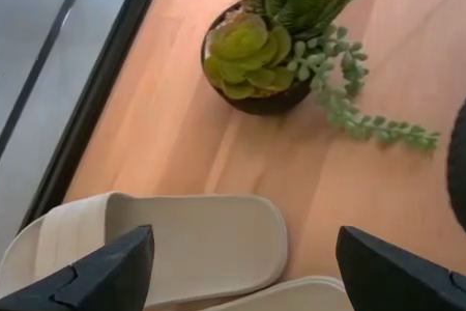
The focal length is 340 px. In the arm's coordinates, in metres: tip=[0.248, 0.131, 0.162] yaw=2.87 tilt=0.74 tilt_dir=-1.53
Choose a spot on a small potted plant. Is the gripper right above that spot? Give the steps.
Small potted plant: at (271, 51)
Where the gripper would land: (279, 277)
Gap right in the image ≈ 0.011 m, ignoring height (the point only appears left of the landing spot because of the viewpoint)
Gap up in the image ≈ 0.153 m
Image right, in the arm's axes = (cos(yaw), sin(yaw)) = (cos(2.87), sin(2.87)) = (-0.963, 0.268)
Image up, in the arm's axes = (-sin(yaw), cos(yaw)) = (-0.268, -0.963)
Move = gap right × image right + gap up × image up = 0.011 × (-0.963, 0.268) + 0.153 × (-0.268, -0.963) = (-0.052, -0.144) m
New position = tip + move = (0.248, 0.131) + (-0.052, -0.144) = (0.196, -0.013) m
Length of the move = √((-0.052)² + (-0.144)²) = 0.153 m
Lined up (within 0.02 m)? 0.153 ≥ 0.02, so no
